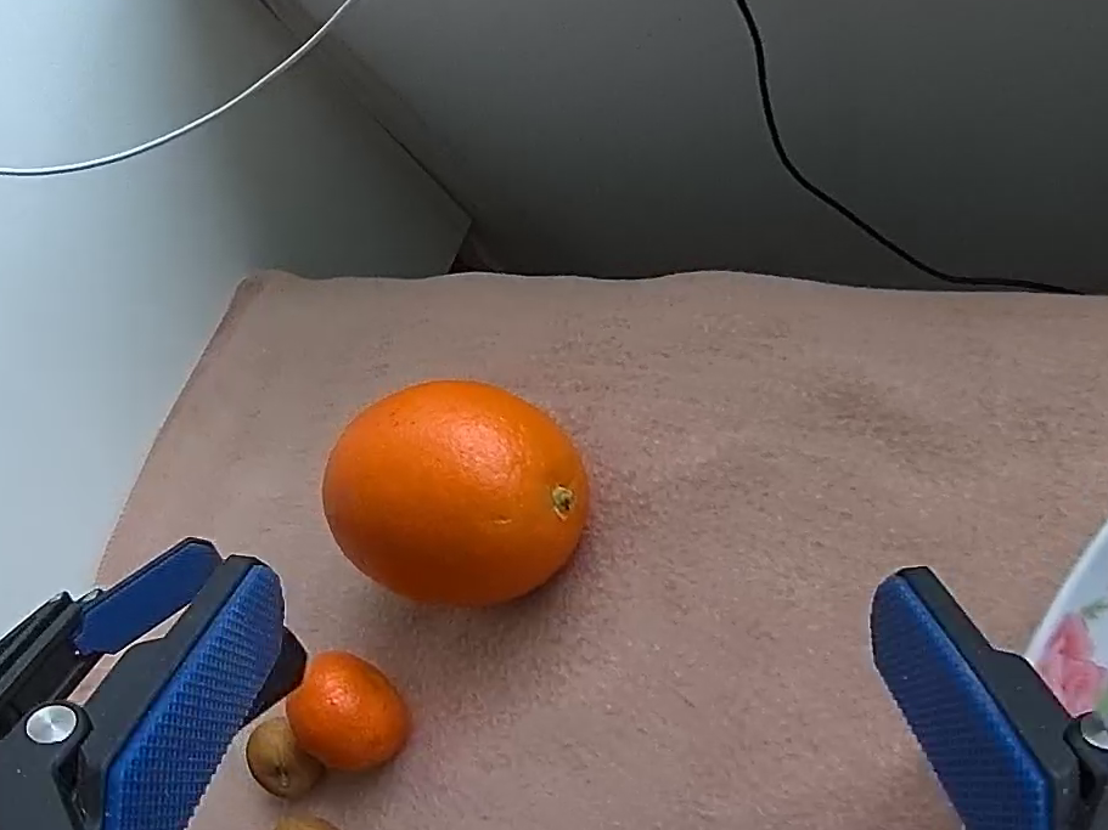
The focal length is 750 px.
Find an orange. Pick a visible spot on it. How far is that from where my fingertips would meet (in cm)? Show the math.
Where the fingertips would meet: at (577, 567), depth ≈ 12.9 cm
Orange: at (455, 490), depth ≈ 17.8 cm
Ahead = object depth − fingertip depth = 17.8 − 12.9 = 4.9 cm
Right of the fingertips ≈ -2.9 cm
Down from the fingertips ≈ -0.5 cm
Distance = √(ahead² + right² + down²) = √(4.9² + (-2.9)² + (-0.5)²) = 5.7 cm
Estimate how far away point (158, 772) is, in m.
0.066
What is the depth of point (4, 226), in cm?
27.8
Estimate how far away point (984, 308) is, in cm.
18.3
